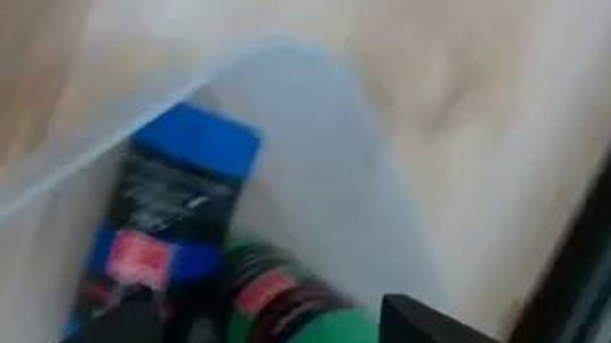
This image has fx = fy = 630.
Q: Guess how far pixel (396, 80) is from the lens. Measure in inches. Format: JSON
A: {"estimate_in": 8.3}
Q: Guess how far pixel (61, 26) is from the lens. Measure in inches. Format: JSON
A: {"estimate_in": 6.3}
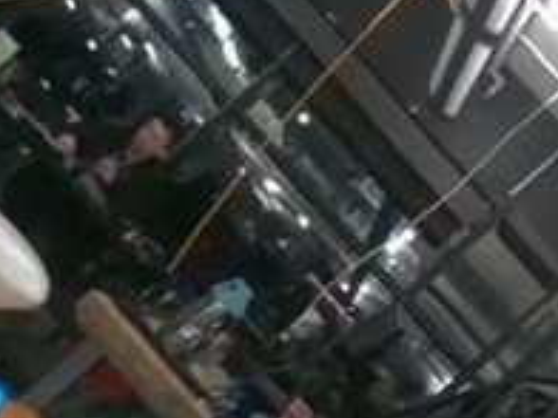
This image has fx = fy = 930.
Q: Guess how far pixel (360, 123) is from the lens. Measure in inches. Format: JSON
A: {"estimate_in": 185.1}
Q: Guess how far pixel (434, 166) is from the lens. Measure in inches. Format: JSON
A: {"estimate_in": 183.7}
